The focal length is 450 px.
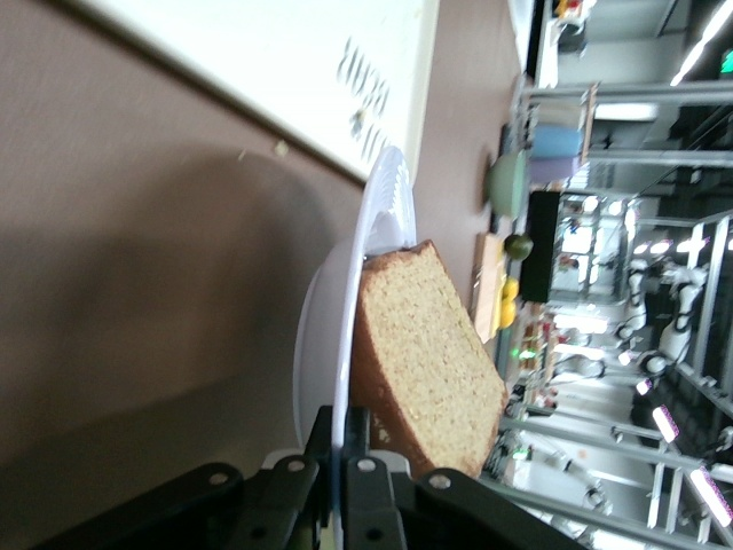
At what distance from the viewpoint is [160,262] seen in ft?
0.58

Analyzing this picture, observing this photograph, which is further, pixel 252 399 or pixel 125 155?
pixel 252 399

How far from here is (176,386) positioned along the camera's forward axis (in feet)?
0.63

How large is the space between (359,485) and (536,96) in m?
1.16

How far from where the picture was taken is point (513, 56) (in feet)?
3.29

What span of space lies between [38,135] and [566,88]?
1.17 m

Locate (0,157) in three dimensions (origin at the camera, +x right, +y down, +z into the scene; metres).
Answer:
(-0.104, -0.034, 0.123)

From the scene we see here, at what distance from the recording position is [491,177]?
33.27 inches

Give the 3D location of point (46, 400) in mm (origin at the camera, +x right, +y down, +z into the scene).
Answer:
(-105, 39, 142)

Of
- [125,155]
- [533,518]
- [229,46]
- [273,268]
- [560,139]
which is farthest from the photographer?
[560,139]

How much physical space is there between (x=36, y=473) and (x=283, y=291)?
0.14 m

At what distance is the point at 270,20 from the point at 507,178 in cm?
68.2

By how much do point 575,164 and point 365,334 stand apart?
3.518 feet

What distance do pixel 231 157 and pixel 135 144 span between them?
0.169ft

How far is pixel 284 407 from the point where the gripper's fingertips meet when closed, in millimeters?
120

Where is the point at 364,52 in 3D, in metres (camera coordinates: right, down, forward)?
(-0.004, -0.160, 0.310)

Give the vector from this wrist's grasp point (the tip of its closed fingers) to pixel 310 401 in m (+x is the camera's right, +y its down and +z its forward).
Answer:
(-0.012, -0.016, 0.006)

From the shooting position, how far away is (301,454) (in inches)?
4.83

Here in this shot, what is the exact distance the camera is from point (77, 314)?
149 mm

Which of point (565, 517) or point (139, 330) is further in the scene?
point (565, 517)

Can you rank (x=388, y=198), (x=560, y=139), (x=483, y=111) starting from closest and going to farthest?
(x=388, y=198), (x=483, y=111), (x=560, y=139)

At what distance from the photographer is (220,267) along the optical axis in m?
0.21

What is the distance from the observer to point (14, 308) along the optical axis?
0.13 metres

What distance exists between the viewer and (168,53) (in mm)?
166

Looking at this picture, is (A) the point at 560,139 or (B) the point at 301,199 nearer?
(B) the point at 301,199

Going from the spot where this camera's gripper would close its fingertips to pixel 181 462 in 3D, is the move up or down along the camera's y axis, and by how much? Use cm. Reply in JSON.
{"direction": "down", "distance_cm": 2.0}

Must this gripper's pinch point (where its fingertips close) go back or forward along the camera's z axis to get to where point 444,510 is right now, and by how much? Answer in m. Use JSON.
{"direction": "back", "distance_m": 0.062}
